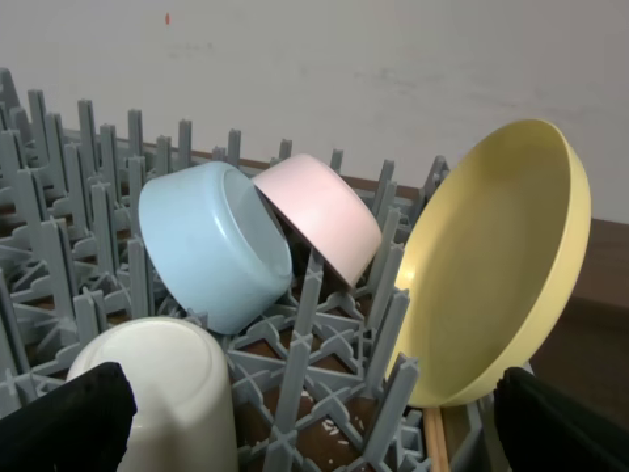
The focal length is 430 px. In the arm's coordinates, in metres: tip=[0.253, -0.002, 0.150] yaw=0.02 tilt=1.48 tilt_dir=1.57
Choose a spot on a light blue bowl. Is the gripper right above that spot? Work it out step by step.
Light blue bowl: at (215, 244)
Going straight down, the gripper lands: below the picture
Error right in the picture ≈ -0.045 m
Error up in the picture ≈ 0.140 m
Picture right, in the arm's axes = (cos(yaw), sin(yaw)) = (cos(0.02), sin(0.02)) = (1.000, 0.020)
Picture up, in the arm's axes = (-sin(yaw), cos(yaw)) = (-0.020, 1.000)
Move = error right * picture right + error up * picture up = -0.045 * (1.000, 0.020) + 0.140 * (-0.020, 1.000) = (-0.048, 0.139) m
Goal = tip + move = (0.253, -0.002) + (-0.048, 0.139) = (0.205, 0.137) m
Distance to move = sqrt((-0.048)^2 + 0.139^2) = 0.147 m
Lined up (within 0.02 m)? 0.147 >= 0.02, so no
